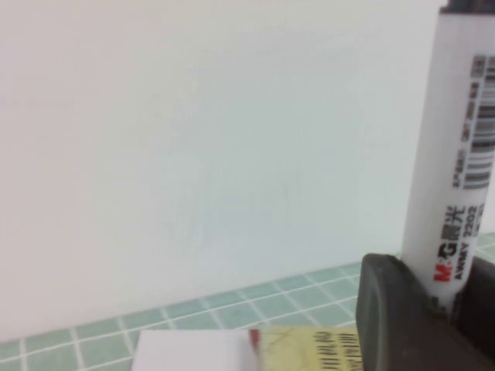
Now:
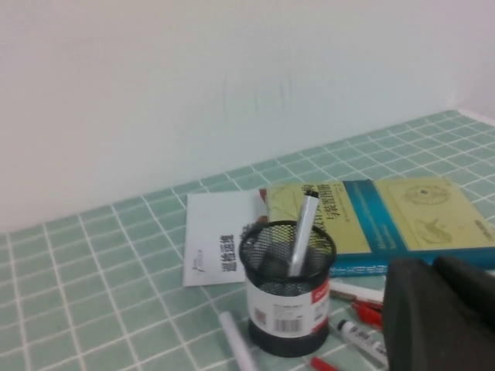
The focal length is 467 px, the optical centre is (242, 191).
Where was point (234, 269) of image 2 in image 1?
out of view
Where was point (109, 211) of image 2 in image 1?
[15, 351]
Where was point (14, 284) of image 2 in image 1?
out of view
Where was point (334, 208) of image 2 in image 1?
out of view
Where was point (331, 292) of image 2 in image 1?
out of view
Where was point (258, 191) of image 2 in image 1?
[248, 332]
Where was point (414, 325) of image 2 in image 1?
on the gripper
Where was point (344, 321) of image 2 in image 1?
out of view
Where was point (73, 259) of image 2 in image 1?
out of view
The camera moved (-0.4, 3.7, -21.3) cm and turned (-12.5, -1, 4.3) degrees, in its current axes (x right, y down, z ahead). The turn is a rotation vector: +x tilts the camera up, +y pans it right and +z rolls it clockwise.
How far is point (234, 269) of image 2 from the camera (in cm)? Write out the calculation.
Same point in image 1: out of view, so can't triangulate
Depth by eye ~ 56.0 cm
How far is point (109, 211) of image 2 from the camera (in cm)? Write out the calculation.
Same point in image 1: (15, 351)
Lens distortion: small
With the camera's turn undone = (15, 351) rotated by (12.5, 1, -4.3) degrees = (44, 258)
Parallax in x = 44 - 109 = -65 px
Pixels from centre = 44 - 242 = -198 px
Depth = (focal length * move right - pixels from centre * move ahead) / parallax = (467 * (-0.4) - (-198) * (-21.3)) / (-65) = (-186.8 - 4217.4) / (-65) = -4404.2 / (-65) = 67.8 cm
